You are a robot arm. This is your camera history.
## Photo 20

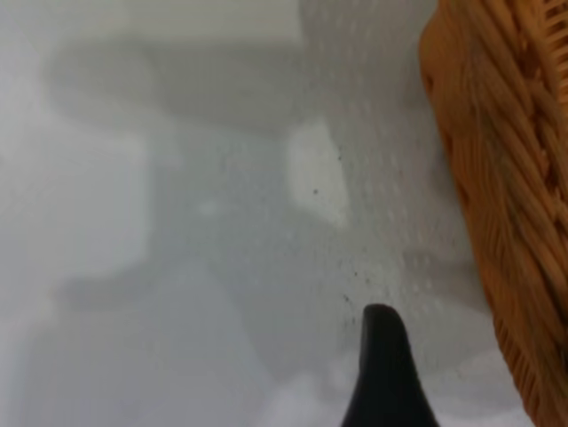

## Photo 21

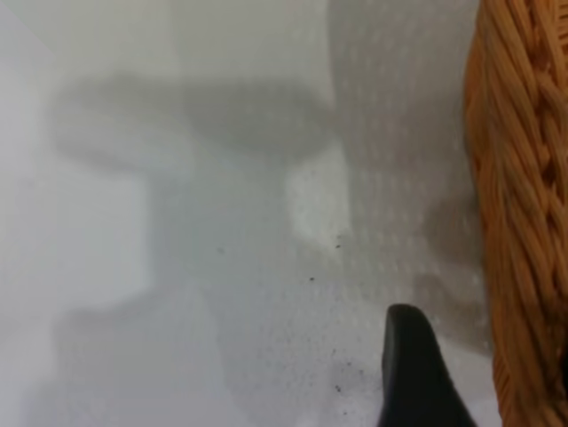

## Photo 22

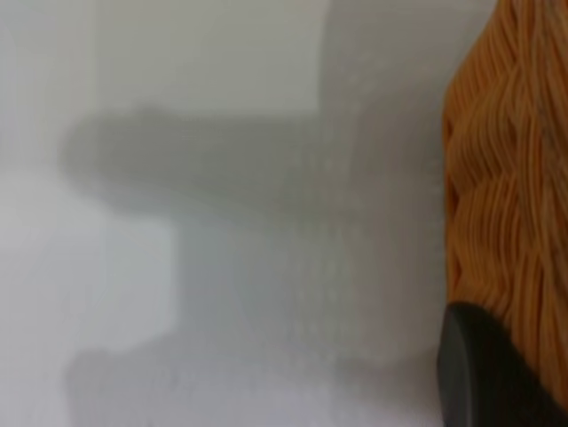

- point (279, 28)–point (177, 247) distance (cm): 7.8
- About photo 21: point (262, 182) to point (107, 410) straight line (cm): 9.6
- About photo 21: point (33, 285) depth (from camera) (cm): 18.3
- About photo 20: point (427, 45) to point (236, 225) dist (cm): 9.2
